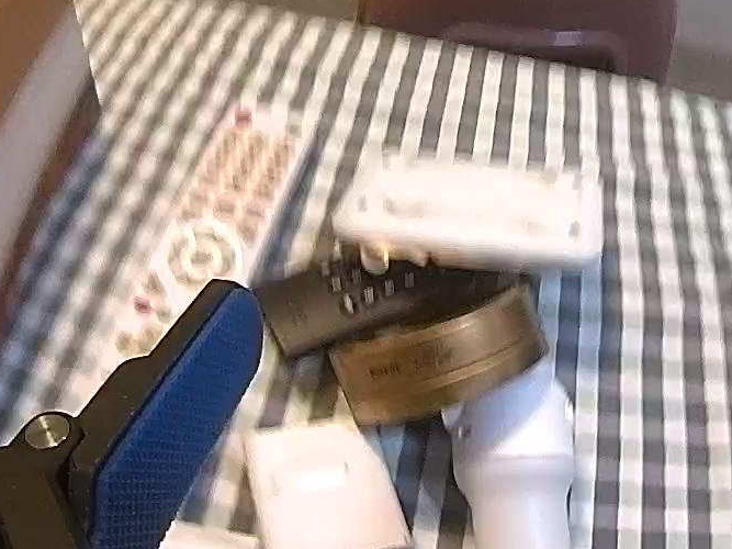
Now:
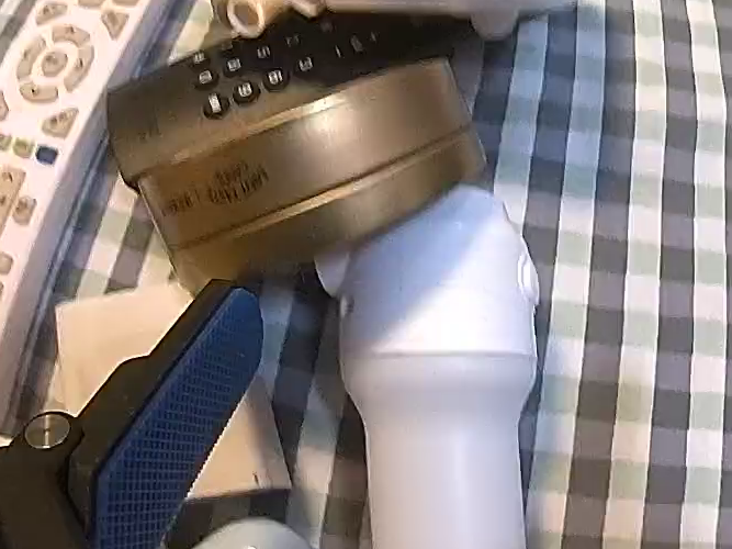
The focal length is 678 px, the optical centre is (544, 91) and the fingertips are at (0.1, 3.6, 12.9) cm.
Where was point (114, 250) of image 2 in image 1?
[262, 399]
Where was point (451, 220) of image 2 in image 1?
[527, 381]
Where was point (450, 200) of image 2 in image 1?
[526, 370]
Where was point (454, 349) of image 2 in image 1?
[532, 453]
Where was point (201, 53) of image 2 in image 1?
[322, 264]
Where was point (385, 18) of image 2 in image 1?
[472, 269]
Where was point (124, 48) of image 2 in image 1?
[258, 253]
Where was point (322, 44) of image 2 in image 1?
[426, 277]
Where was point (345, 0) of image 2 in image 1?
[445, 257]
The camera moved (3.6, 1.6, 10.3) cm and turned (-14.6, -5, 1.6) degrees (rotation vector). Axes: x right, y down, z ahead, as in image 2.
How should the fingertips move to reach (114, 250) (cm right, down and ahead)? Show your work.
Match in image 1: (262, 399)
Lens distortion: too large to triangulate
Estimated depth ≈ 16.4 cm
Right of the camera ≈ -12.5 cm
Down from the camera ≈ 4.6 cm
Offset = (right, down, depth) - fingertips = (-12.5, 4.6, 16.4) - (0.1, 3.6, 12.9) = (-12.6, 1.0, 3.5) cm
Between the fingers? no
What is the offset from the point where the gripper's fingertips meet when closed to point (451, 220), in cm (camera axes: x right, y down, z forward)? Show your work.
Match in image 1: (527, 381)
Lens distortion: large, but it mostly cancels out here
Corrected for the turn = (527, 381) rotated by (14.6, 5, -1.6) degrees = (591, 193)
Disparity in x = 591 - 451 = 140 px
Pixels from centre = 591 - 544 = 47 px
Depth = (focal length × move right - pixels from centre × move ahead) / disparity = (678 × 3.6 - 47 × 10.3) / 140 = (2440.8 - 484.1) / 140 = 1956.7 / 140 = 14.0 cm
Right of the camera = (x - centre x) × depth / focal length = (451 - 544) × 14.0 / 678 = -1.9 cm
Down from the camera = (y - centre y) × depth / focal length = (220 - 91) × 14.0 / 678 = 2.7 cm
Offset = (right, down, depth) - fingertips = (-1.9, 2.7, 14.0) - (0.1, 3.6, 12.9) = (-2.0, -0.9, 1.1) cm
Between the fingers? maybe
